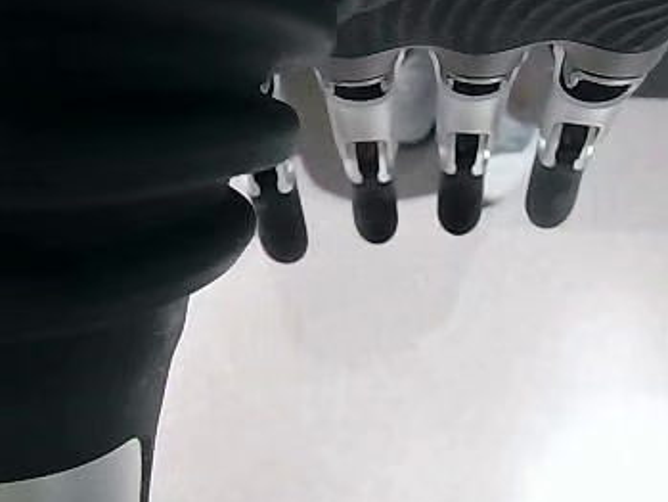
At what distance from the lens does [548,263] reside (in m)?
0.647

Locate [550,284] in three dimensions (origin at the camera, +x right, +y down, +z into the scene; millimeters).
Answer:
(243, 38, 636)

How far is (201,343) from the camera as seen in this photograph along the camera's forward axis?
26.94 inches

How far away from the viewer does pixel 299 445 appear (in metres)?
0.617

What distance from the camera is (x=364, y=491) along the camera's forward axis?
584 mm

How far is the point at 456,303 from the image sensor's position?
0.649 metres

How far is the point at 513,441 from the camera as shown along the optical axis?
22.60 inches

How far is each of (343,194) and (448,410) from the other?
0.292m

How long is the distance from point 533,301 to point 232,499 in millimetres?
383

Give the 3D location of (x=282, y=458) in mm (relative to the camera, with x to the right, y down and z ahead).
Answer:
(-54, 220, 614)

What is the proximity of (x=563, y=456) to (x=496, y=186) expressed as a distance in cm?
31.5

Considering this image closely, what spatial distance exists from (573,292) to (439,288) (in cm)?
15.0

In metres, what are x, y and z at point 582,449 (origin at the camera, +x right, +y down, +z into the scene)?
(0.253, 0.202, 0.556)

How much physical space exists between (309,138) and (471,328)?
1.057 ft

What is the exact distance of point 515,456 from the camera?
1.860 feet

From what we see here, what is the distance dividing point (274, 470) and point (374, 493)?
107mm

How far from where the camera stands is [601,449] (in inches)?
21.70

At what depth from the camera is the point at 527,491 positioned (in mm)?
551
